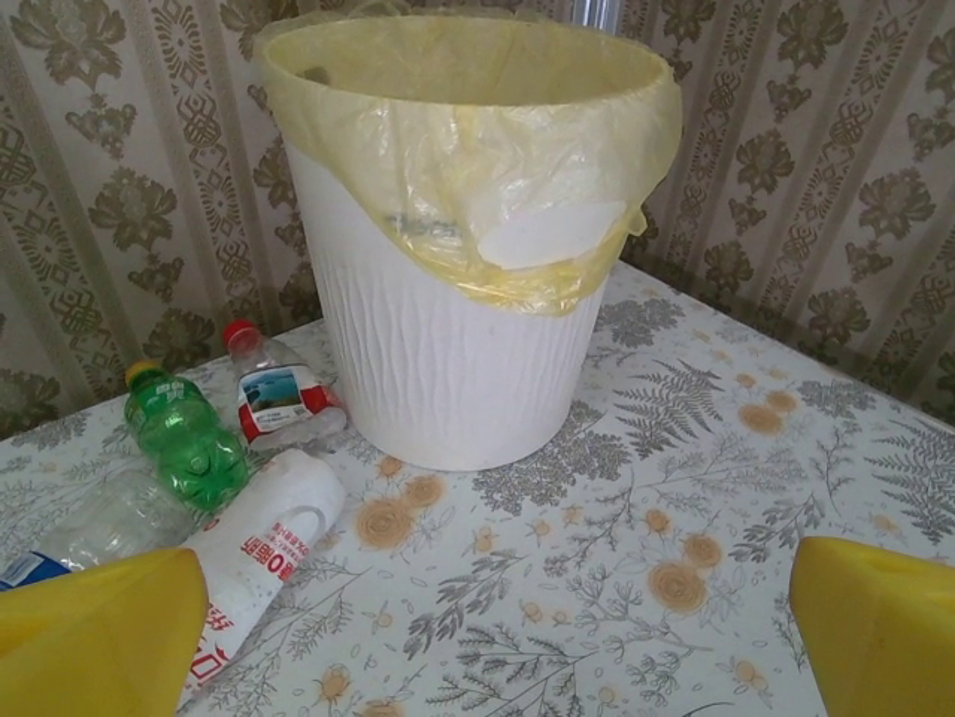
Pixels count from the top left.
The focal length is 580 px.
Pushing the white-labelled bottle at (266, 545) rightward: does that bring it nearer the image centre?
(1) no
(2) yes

2

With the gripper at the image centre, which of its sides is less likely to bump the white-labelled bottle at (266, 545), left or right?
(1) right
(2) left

1

